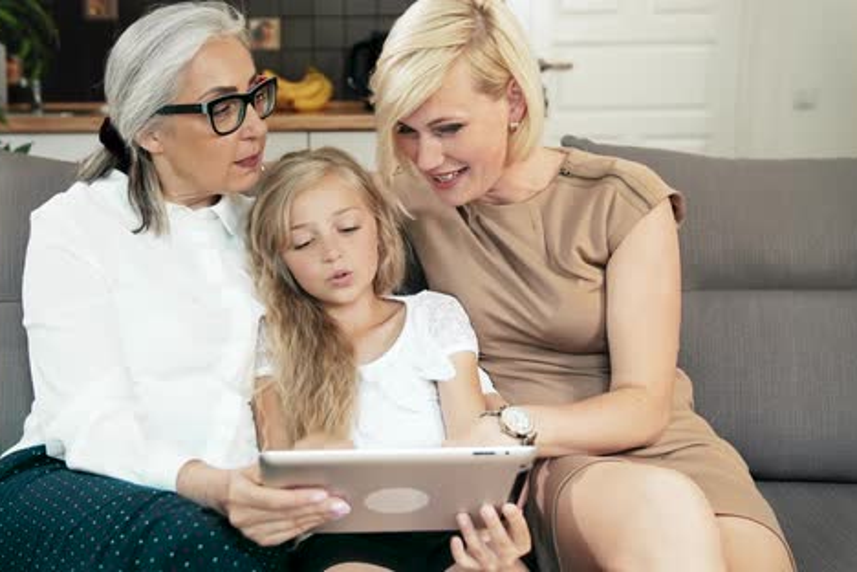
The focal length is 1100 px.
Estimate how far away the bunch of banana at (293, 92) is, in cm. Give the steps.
Edge pixels: (262, 72), (332, 97)
Physical size ≈ 25.9 cm
Size in pixels = √((332 − 262)² + (97 − 72)²) = 74 px
Depth = focal length × physical size / size in pixels = 1100 × 25.9 / 74 = 385.0 cm
